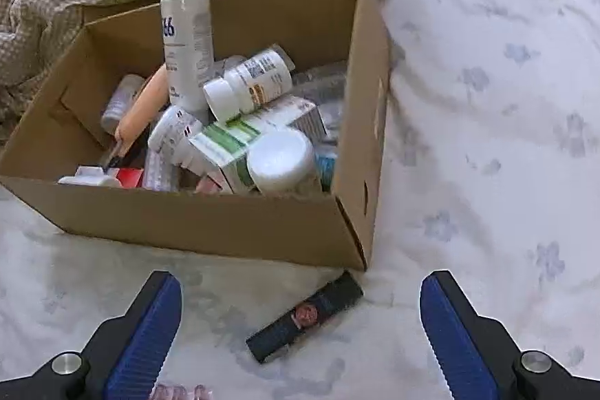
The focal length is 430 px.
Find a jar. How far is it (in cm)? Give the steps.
Location: (282, 160)
Edge pixels: (248, 170), (315, 157)
Size in the image = sqrt((315 - 248)**2 + (170 - 157)**2) = 68 px
True size ~ 3.8 cm
Distance from the camera = focal length * true size / size in the image = 430 * 3.8 / 68 = 24.0 cm
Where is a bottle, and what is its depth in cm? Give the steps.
Location: (258, 85)
Edge pixels: (207, 105), (293, 63)
Size in the image = sqrt((293 - 207)**2 + (105 - 63)**2) = 96 px
True size ~ 6.6 cm
Distance from the camera = focal length * true size / size in the image = 430 * 6.6 / 96 = 29.6 cm
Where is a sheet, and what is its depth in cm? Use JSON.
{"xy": [571, 120], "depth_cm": 26.3}
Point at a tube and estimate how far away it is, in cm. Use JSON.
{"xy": [304, 317], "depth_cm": 24.5}
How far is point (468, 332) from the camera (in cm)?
8.2
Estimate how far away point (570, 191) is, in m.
0.241
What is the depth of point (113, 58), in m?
0.400
